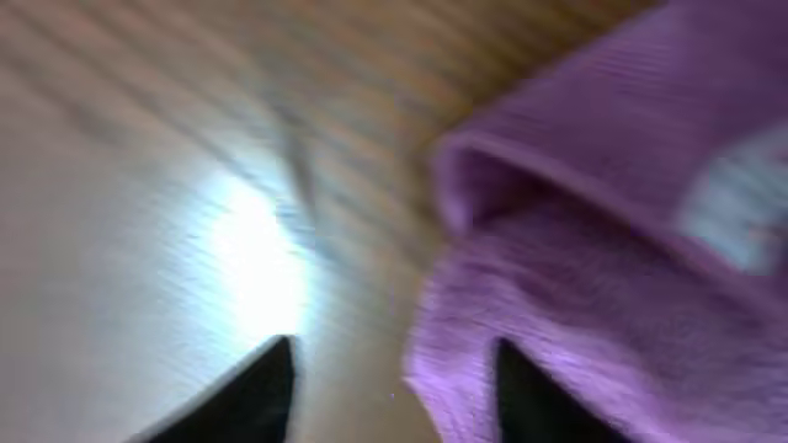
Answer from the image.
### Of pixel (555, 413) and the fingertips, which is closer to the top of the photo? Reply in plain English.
The fingertips are closer to the top edge than pixel (555, 413).

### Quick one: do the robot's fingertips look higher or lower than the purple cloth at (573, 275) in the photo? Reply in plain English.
The robot's fingertips are lower in the photo.

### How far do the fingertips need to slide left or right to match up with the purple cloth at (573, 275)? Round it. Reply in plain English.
Should be 2 inches right.

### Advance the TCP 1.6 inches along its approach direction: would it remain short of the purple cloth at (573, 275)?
no

